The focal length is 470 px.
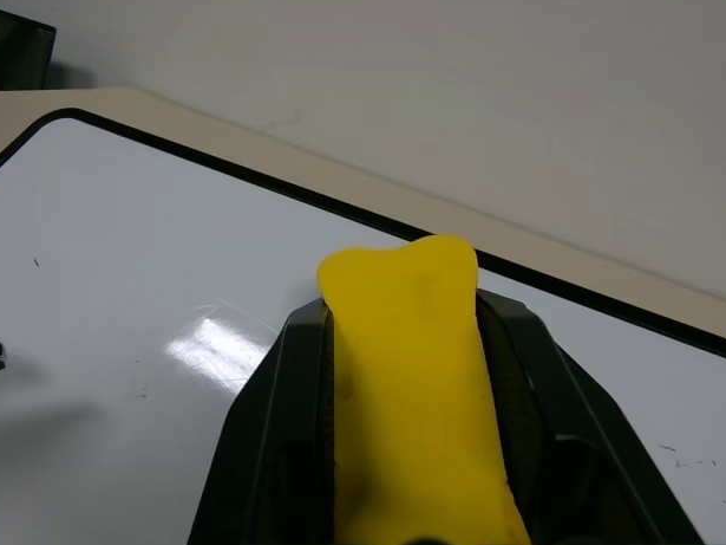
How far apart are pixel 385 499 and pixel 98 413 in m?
0.082

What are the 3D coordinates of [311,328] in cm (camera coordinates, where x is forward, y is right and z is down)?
(8.3, -0.9, 1.0)

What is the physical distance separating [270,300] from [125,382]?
43 mm

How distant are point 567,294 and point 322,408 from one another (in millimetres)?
85

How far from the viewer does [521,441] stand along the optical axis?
0.069 m

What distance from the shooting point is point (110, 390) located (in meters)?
0.119

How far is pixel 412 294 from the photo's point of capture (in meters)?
0.094

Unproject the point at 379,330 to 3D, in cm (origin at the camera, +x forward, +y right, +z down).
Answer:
(9.0, 0.3, 1.1)

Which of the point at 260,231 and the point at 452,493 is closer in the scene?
the point at 452,493

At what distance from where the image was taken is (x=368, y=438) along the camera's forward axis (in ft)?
0.265

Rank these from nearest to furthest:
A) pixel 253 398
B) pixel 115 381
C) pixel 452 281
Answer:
pixel 253 398, pixel 452 281, pixel 115 381

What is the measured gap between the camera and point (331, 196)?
5.73 inches

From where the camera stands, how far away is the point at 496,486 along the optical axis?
7.3 cm

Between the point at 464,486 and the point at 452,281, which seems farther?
the point at 452,281

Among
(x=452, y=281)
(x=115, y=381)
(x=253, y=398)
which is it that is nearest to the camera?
(x=253, y=398)

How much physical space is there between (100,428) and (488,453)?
3.73 inches

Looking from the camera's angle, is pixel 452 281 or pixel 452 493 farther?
pixel 452 281

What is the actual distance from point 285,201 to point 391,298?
0.206 feet

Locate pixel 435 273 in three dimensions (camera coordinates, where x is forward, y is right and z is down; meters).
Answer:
(0.096, 0.015, 0.000)

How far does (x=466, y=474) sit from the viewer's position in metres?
0.074

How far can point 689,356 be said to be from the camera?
11.3 centimetres

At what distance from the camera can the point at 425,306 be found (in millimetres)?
92
